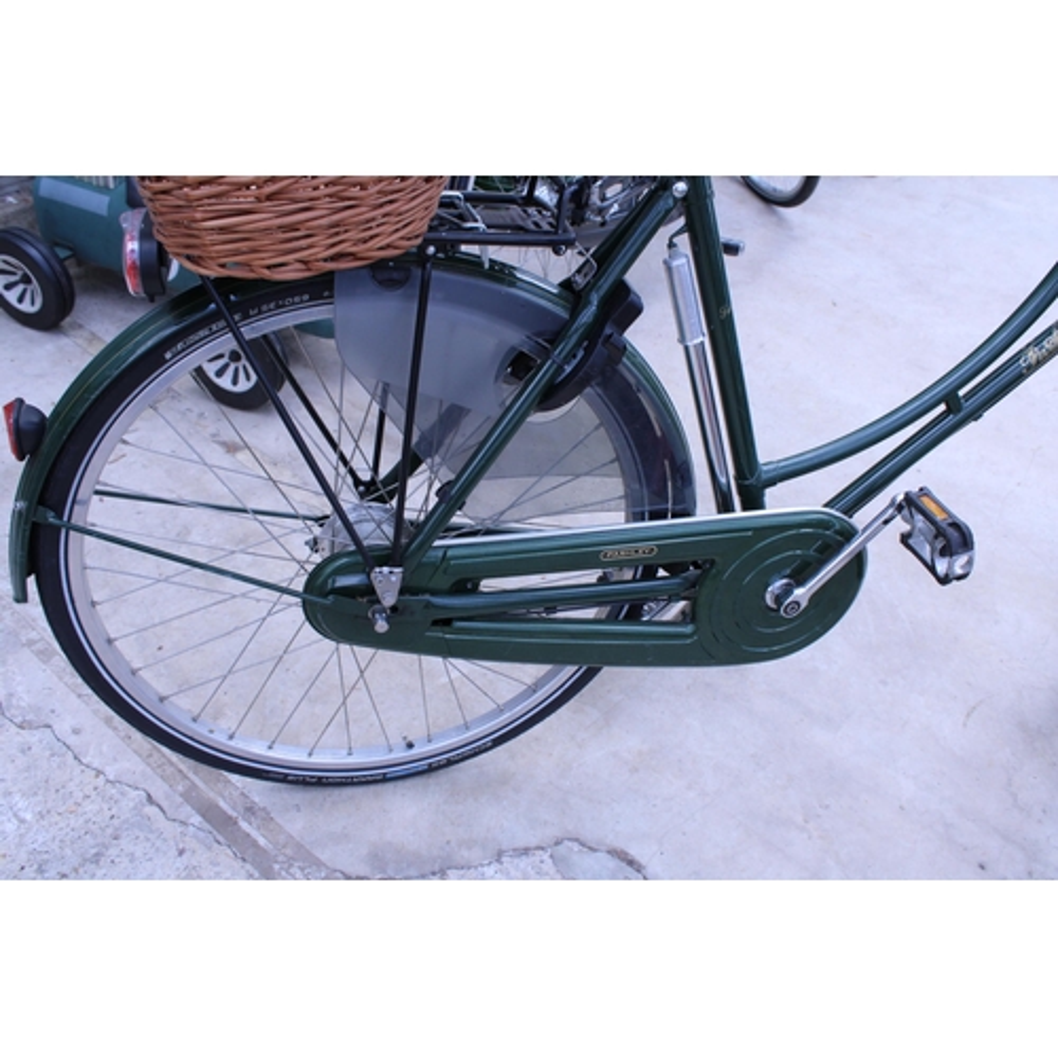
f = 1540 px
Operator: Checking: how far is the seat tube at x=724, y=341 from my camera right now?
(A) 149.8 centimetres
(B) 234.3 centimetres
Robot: A
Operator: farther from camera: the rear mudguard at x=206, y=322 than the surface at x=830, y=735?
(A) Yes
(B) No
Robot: B
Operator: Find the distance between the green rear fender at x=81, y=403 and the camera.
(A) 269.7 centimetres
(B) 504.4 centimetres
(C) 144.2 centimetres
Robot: C
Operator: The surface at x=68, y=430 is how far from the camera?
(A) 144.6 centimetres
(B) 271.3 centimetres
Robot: A
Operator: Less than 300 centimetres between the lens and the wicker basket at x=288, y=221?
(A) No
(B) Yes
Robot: B
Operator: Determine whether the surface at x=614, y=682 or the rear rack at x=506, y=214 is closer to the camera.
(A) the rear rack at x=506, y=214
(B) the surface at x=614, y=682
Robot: A
